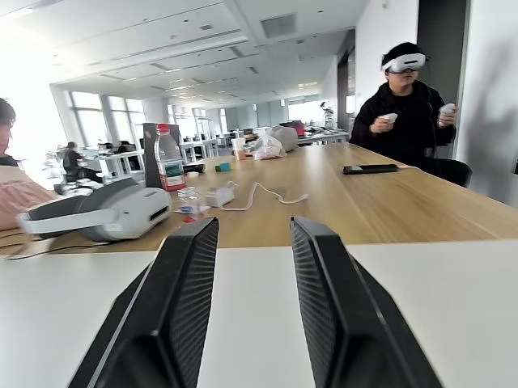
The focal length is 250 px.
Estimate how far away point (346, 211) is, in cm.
48.7
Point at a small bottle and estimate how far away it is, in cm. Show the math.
Position in the image: (167, 155)
Opposite edges: (162, 124), (175, 190)
Span in the image = sqrt((175 - 162)**2 + (190 - 124)**2) = 67 px
Actual span ~ 18.4 cm
Depth = focal length * actual span / span in the image = 250 * 18.4 / 67 = 68.7 cm
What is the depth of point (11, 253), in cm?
48.1
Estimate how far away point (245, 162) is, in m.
1.316
